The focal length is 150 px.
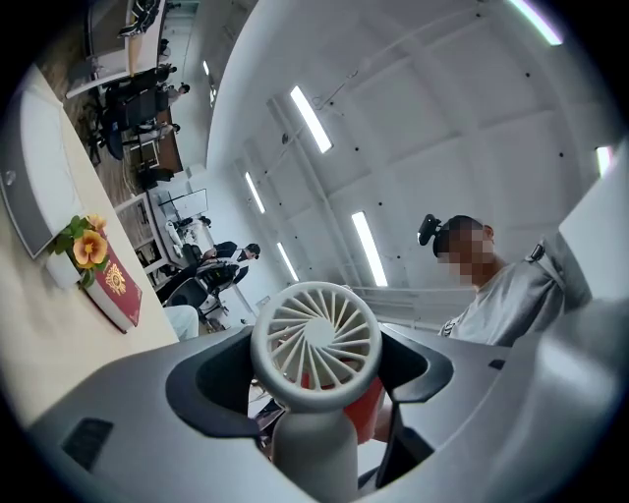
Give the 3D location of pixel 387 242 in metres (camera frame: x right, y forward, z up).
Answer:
(1.485, 2.789, 0.245)

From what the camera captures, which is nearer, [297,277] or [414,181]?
[414,181]

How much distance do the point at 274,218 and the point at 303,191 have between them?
54.19 inches

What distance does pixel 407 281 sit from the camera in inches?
110.32

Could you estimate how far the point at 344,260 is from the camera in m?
3.540

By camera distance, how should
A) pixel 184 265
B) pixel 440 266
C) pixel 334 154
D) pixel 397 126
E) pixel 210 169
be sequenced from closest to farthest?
pixel 184 265 < pixel 397 126 < pixel 440 266 < pixel 334 154 < pixel 210 169

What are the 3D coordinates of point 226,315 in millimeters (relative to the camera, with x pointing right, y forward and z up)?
(-2661, 3978, -1886)

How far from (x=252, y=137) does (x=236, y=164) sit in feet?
3.836

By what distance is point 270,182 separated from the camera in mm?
4116

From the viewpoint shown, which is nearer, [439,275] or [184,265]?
[184,265]

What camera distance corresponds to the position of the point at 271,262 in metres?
5.175

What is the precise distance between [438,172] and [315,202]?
7.877 feet

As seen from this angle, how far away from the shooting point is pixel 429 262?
2319 mm

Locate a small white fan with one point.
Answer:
(314,335)

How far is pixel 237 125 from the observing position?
2928 millimetres

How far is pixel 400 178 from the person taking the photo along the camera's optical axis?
2.113 m

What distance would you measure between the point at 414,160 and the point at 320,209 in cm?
207.2

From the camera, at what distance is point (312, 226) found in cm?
383.1
